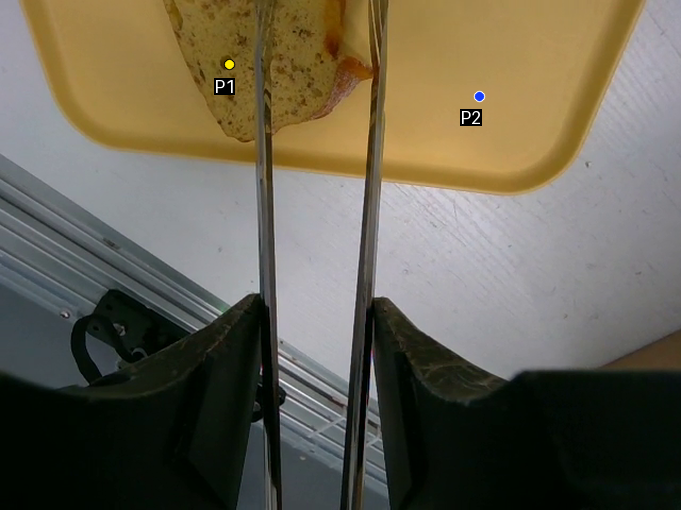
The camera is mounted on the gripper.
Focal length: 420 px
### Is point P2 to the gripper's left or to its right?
right

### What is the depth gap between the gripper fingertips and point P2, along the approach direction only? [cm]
13

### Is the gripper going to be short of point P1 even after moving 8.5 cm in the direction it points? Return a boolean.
True

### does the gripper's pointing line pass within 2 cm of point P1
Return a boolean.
False

